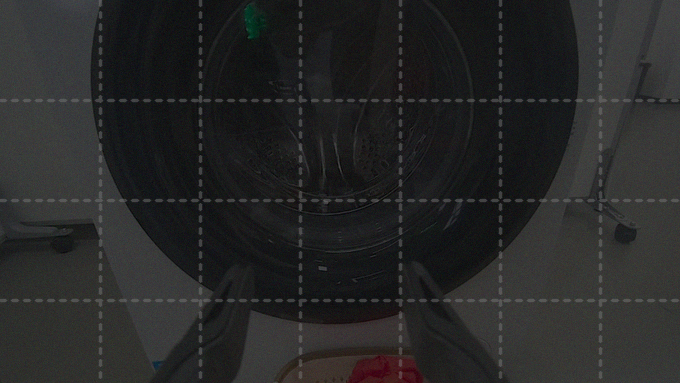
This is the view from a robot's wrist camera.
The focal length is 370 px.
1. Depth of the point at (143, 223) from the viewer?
16.0 inches.
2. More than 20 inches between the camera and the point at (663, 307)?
Yes.
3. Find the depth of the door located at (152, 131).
14.4 inches.
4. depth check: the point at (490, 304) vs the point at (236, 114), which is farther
The point at (490, 304).
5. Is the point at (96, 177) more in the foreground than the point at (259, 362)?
Yes.
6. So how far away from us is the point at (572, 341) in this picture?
30.0 inches.
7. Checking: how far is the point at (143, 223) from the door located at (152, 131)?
4.4 inches.
